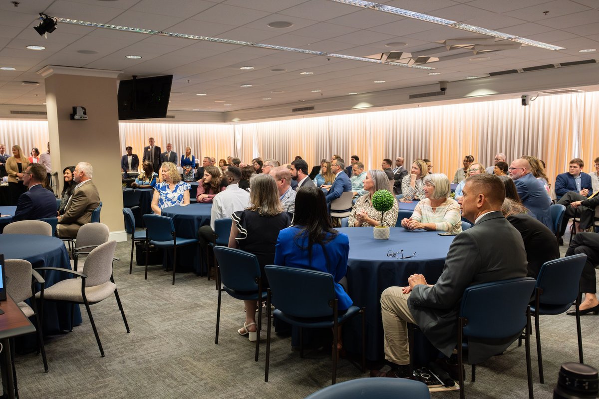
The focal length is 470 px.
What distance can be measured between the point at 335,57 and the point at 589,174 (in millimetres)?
5407

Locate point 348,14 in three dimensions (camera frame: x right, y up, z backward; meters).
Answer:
(0.55, 2.07, -5.29)

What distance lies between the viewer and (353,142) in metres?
16.2

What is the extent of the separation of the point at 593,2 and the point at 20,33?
21.9ft

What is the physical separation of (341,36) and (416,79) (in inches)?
188

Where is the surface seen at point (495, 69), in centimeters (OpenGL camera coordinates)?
(393, 261, -948)

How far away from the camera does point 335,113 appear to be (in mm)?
15594

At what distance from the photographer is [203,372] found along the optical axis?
11.8 ft

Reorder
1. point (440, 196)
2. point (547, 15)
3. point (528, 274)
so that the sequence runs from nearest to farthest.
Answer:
1. point (528, 274)
2. point (440, 196)
3. point (547, 15)

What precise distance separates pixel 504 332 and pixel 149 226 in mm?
4661

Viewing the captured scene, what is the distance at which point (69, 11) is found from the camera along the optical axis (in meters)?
5.09

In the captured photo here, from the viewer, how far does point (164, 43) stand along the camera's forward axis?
6652 mm

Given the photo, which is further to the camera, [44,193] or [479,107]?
[479,107]

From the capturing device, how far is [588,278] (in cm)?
463

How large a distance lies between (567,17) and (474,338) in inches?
178

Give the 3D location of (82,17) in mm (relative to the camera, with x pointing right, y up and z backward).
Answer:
(-2447, 2056, -5348)

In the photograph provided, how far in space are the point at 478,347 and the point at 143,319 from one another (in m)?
3.35

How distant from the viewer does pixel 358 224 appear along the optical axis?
5.20m

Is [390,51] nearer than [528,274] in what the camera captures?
No

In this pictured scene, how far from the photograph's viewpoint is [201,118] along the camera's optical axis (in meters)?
18.4

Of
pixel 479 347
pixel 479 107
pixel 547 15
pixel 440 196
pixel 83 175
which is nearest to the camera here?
pixel 479 347

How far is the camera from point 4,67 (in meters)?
8.42

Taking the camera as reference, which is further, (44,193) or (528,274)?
(44,193)
